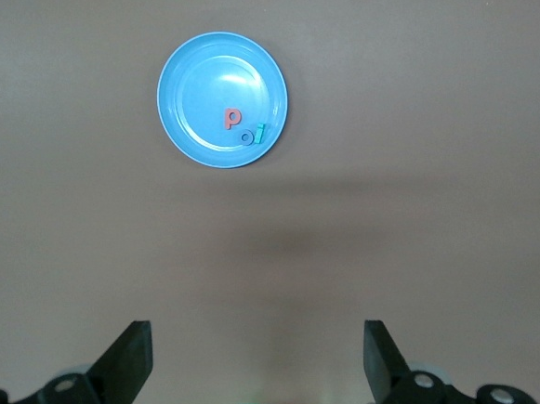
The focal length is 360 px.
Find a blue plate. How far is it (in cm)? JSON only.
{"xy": [221, 90], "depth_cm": 55.0}
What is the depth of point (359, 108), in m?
0.544
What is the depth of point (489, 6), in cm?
49.8
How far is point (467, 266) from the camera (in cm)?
58.4
